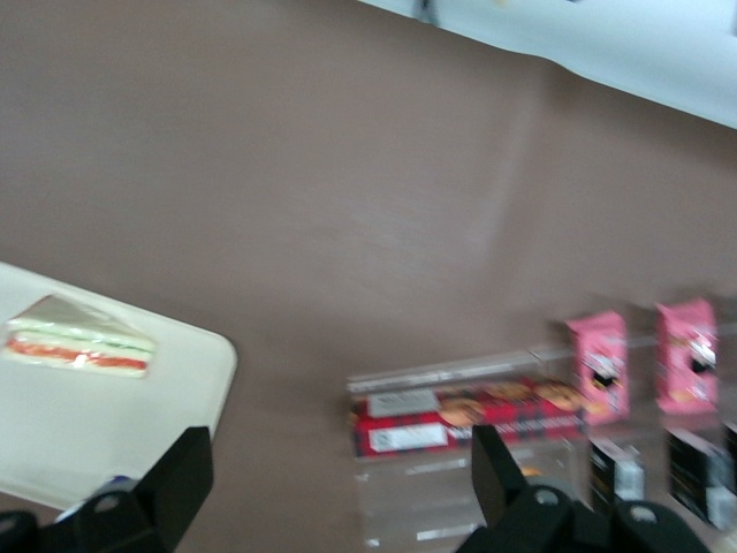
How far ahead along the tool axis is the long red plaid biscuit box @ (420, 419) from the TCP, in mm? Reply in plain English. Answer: That'd be 276 mm.
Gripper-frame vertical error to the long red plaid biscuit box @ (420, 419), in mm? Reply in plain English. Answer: Move the gripper 126 mm down.
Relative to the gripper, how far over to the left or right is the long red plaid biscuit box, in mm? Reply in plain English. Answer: Approximately 56 mm right.
